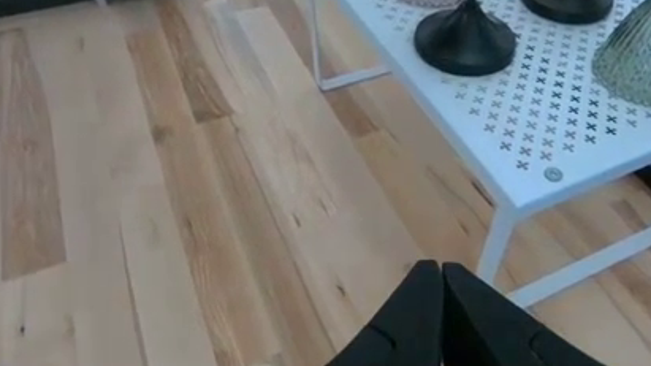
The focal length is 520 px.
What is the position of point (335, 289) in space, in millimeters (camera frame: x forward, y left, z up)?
(407, -9, -84)

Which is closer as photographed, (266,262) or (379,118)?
(266,262)

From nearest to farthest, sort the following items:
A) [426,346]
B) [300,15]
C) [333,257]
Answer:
[426,346] → [333,257] → [300,15]

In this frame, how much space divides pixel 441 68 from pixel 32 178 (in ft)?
1.285

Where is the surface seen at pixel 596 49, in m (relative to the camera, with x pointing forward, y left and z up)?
(0.335, -0.186, 0.092)

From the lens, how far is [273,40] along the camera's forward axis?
2.089 feet

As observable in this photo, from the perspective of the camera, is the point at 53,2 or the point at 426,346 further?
the point at 53,2

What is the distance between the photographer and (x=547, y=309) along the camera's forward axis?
1.243 feet

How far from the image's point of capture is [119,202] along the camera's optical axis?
482 mm

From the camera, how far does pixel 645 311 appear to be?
37.0 cm

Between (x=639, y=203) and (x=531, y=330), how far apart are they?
45.1cm

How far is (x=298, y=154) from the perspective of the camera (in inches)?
19.98

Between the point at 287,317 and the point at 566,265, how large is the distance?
230 mm

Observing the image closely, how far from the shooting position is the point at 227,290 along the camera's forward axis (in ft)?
1.359

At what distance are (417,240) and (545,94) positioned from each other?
0.559 feet

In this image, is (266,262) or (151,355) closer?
(151,355)

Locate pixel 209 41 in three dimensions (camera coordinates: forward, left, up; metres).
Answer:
(0.642, 0.135, 0.168)

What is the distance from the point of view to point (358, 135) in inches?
20.45

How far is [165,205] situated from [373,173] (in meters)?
0.187

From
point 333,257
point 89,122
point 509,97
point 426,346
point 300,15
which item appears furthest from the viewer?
point 300,15

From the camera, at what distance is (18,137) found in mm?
548

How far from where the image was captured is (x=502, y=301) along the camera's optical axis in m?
0.080

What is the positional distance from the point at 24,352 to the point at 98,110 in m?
0.263
